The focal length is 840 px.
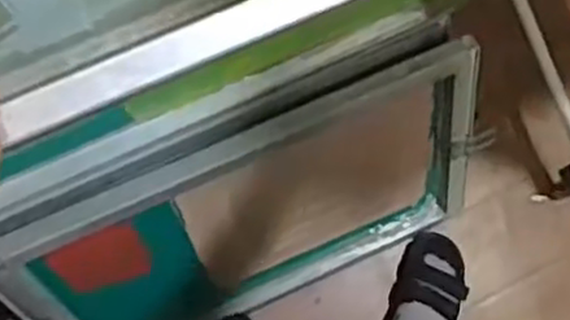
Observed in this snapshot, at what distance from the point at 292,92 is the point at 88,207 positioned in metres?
0.284

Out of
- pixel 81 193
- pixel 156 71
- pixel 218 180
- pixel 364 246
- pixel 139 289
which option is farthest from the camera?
pixel 364 246

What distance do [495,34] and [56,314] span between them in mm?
853

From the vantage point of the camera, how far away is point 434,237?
1.438 metres

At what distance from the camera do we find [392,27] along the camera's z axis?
3.409ft

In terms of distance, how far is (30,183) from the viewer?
965 millimetres

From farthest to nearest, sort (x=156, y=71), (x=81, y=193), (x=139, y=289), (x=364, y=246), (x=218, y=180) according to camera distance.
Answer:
(x=364, y=246)
(x=139, y=289)
(x=218, y=180)
(x=81, y=193)
(x=156, y=71)

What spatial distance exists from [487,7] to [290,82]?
565 mm

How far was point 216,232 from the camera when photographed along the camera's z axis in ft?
3.956

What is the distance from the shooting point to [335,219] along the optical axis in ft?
4.248

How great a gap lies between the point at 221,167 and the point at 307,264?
36.7 cm

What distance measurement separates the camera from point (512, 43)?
143.4cm

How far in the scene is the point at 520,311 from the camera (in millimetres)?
1467

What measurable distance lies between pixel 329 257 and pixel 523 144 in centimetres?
40.9

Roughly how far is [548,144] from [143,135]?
2.529 feet

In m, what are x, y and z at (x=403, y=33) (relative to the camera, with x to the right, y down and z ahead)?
(0.150, -0.161, 1.058)

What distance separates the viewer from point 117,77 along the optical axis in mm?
556

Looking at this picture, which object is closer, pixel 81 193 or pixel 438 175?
pixel 81 193

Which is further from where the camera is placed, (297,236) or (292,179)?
(297,236)

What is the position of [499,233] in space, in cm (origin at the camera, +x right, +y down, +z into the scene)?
(38.8, 13.4, 149.8)

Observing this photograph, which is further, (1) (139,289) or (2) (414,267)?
(2) (414,267)

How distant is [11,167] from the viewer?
93.9 cm

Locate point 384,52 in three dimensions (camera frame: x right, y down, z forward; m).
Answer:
(0.128, -0.138, 1.072)
